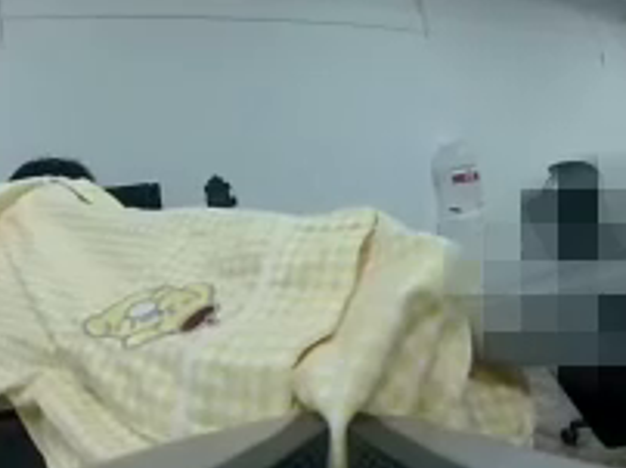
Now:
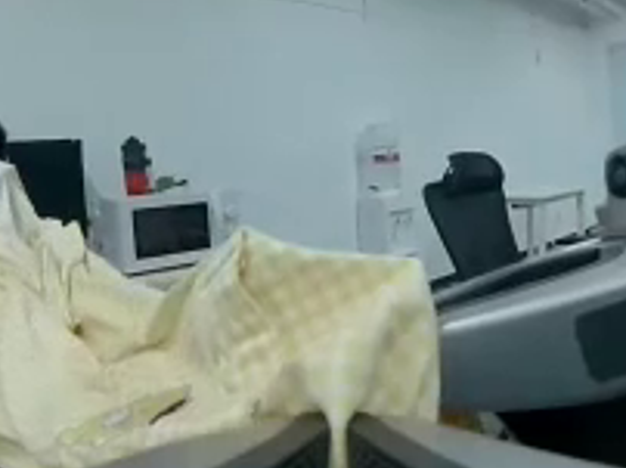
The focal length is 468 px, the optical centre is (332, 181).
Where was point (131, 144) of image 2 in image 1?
[214, 183]
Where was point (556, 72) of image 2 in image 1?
[621, 72]
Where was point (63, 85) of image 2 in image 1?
[133, 125]
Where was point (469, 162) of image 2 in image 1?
[568, 173]
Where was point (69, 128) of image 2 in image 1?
[147, 172]
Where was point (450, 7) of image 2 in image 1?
[510, 16]
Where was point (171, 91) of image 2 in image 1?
[242, 126]
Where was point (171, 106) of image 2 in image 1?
[242, 138]
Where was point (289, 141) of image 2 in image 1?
[365, 167]
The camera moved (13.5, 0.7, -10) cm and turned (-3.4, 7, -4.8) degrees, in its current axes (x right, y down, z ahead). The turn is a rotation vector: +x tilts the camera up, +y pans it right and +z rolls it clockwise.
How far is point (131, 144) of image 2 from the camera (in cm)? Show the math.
Match in image 1: (214, 183)
Lens distortion: too large to triangulate
Estimated depth ≈ 156.0 cm
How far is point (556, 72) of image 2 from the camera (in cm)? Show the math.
Match in image 1: (621, 72)
Lens distortion: too large to triangulate
Estimated depth ≈ 499.5 cm
